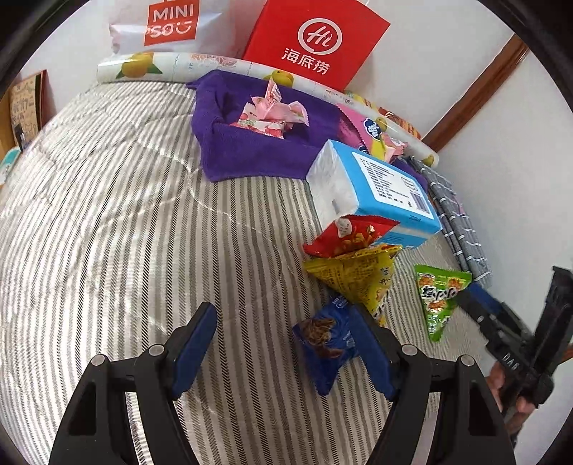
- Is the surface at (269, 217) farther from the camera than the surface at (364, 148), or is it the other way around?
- The surface at (364, 148)
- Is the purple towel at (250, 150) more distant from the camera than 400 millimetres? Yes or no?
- No
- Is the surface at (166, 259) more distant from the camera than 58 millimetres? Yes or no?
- Yes
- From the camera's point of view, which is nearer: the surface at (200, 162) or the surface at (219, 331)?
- The surface at (219, 331)
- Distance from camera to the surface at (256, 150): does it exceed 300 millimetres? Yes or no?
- No
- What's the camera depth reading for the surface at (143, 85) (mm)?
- 226 millimetres
